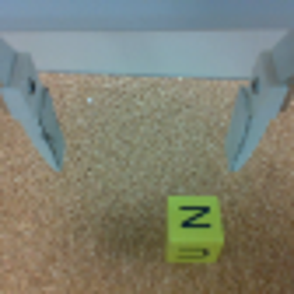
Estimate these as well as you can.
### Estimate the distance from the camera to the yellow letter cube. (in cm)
Around 24.6 cm

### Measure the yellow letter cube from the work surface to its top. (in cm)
Around 3.3 cm

